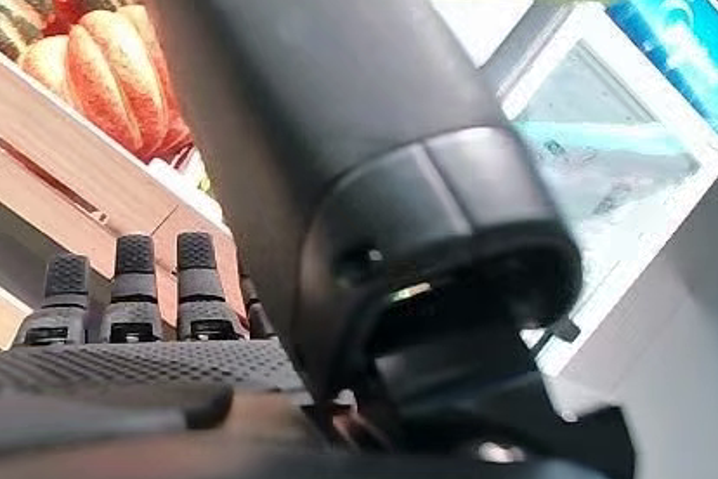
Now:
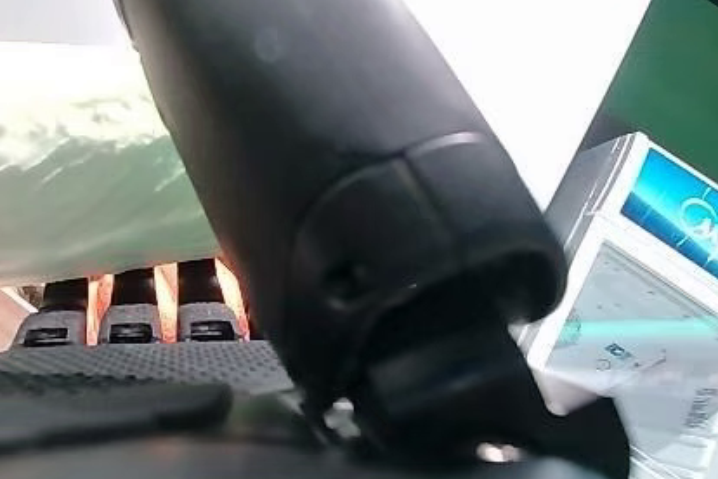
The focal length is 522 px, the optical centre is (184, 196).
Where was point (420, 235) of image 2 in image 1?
on the gripper
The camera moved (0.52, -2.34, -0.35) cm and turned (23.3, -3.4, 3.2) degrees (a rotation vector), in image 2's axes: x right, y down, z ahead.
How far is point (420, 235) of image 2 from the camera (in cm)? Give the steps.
In image 1: it moves with the camera, so can't triangulate
Estimated depth ≈ 5.2 cm
